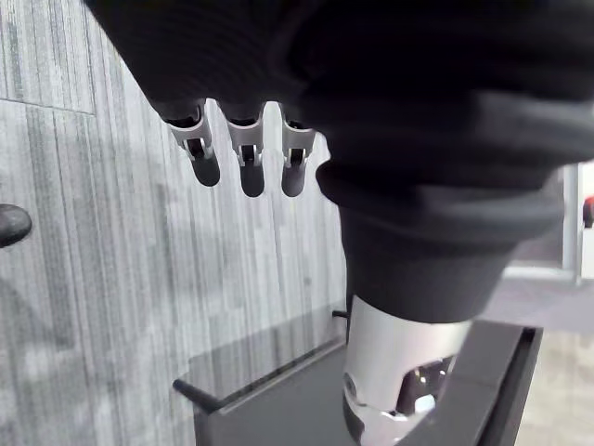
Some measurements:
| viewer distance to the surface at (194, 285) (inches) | 28.2 |
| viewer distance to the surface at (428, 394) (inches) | 2.7 |
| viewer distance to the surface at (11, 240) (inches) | 18.9 |
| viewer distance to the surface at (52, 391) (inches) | 20.6 |
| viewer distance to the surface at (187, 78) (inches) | 2.6 |
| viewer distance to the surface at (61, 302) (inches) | 21.1 |
